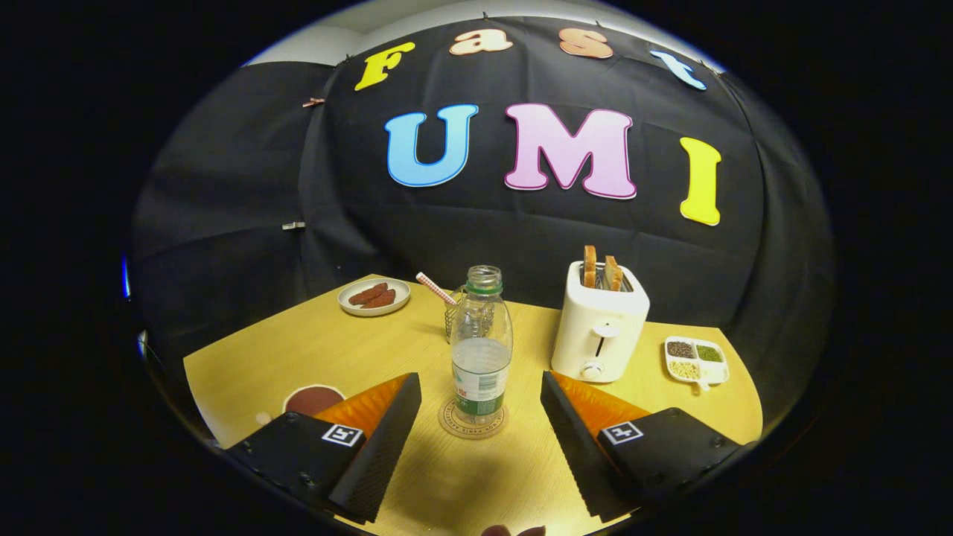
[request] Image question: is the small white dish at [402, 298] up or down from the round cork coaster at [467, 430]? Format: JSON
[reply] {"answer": "up"}
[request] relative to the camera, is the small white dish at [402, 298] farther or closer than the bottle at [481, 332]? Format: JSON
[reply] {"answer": "farther"}
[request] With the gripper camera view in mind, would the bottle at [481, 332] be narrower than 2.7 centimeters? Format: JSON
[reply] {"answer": false}
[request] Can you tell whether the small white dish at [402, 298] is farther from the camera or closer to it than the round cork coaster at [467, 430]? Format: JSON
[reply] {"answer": "farther"}
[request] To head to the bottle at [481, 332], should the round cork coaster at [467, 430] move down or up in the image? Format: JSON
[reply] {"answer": "up"}
